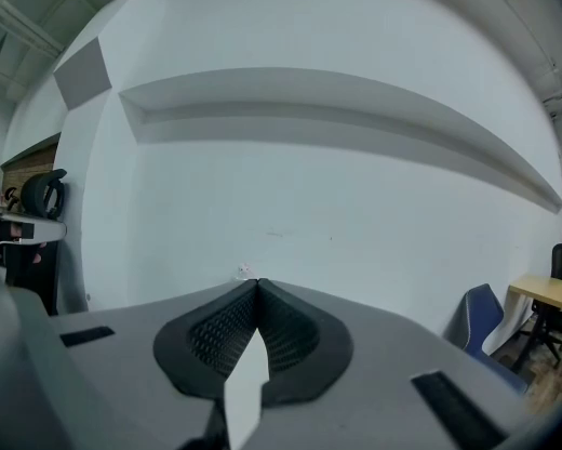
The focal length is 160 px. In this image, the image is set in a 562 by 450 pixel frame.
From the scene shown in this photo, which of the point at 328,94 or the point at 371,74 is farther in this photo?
the point at 328,94

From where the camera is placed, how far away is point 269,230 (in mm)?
461

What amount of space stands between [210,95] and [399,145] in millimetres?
618

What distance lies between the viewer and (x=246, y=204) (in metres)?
0.452

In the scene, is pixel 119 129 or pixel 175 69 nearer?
pixel 175 69

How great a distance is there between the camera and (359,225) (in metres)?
0.463

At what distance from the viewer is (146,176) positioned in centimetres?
43.7

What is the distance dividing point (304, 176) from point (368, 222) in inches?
9.08

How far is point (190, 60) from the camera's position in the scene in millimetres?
257

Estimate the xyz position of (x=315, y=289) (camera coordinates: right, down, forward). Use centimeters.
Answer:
(10.3, 19.3, 48.2)

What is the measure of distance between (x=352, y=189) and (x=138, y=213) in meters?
0.712

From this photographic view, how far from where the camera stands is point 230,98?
0.394 m

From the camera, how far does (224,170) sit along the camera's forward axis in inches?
17.32

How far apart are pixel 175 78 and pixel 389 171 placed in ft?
2.213

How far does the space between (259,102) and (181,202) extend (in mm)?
403

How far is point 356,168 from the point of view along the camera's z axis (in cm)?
44.5

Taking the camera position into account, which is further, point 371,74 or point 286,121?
point 286,121

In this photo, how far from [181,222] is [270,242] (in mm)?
289

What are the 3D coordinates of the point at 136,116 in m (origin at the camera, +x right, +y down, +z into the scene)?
(-0.537, -0.398, 0.389)

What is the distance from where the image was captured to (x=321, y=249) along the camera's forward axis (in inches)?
18.45

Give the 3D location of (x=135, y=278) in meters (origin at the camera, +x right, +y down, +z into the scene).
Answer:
(-0.545, 0.225, 0.478)
